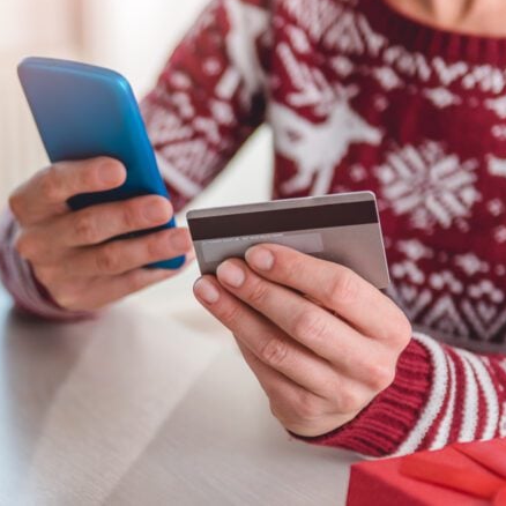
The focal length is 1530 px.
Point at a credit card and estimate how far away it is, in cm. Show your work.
Pixel: (297, 231)
Opposite edges: (191, 229), (380, 233)
Apparent span = sqrt((380 - 191)**2 + (233 - 229)**2) = 189 px
Real span ~ 8.6 cm
Depth = focal length * real span / apparent span = 1530 * 8.6 / 189 = 69.6 cm
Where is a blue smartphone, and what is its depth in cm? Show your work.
Pixel: (92, 127)
Opposite edges: (39, 58), (185, 261)
Apparent span = sqrt((185 - 39)**2 + (261 - 58)**2) = 250 px
Real span ~ 12.7 cm
Depth = focal length * real span / apparent span = 1530 * 12.7 / 250 = 77.7 cm
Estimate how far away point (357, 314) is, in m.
0.693
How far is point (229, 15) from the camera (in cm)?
101.7
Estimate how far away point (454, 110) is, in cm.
94.1
